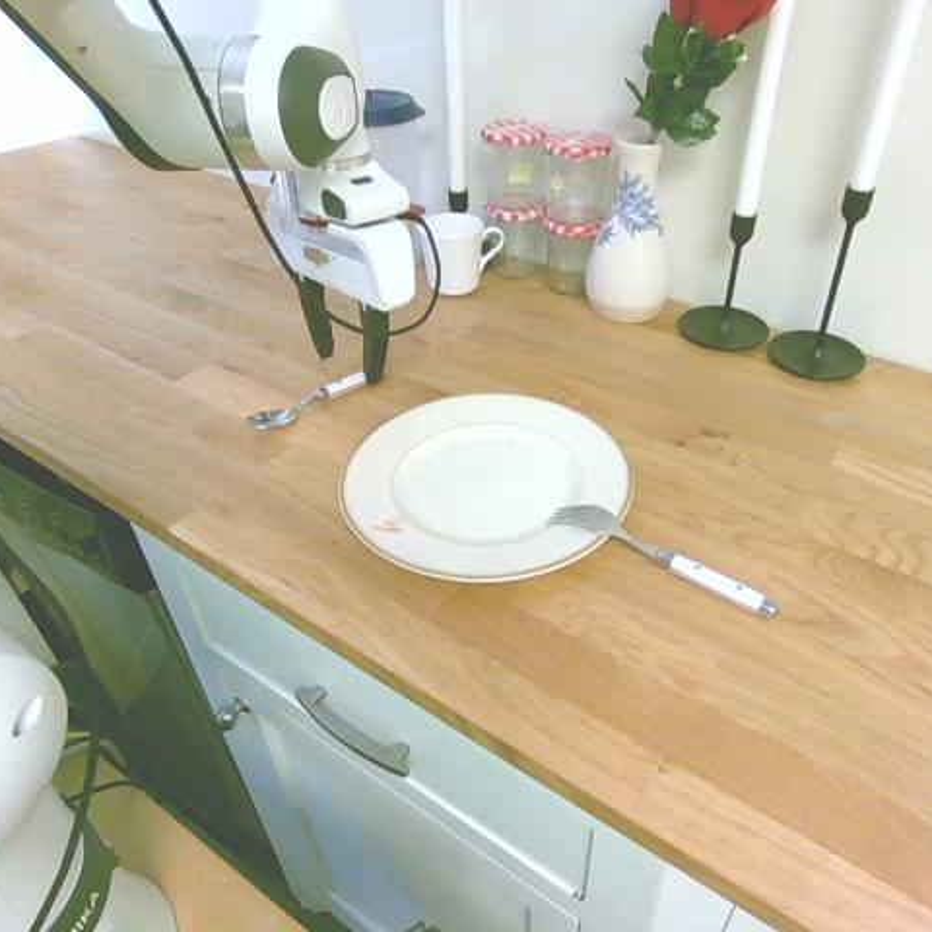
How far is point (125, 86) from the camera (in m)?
0.541
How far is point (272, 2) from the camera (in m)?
0.583
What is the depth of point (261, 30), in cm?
56.5
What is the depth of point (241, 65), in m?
0.544
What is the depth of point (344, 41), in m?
0.621
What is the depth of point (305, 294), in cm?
79.8
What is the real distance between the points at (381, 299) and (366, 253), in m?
0.043
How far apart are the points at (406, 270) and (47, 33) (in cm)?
30.4
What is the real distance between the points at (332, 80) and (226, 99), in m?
0.080
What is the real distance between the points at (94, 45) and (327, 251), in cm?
25.4
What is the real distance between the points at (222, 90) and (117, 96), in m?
0.073
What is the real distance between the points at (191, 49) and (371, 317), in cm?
25.8
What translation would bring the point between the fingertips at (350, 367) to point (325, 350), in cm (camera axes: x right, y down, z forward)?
-3.1, -2.1, 1.5
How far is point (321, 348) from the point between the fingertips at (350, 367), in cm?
4.2
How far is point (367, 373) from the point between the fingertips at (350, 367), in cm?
5.2
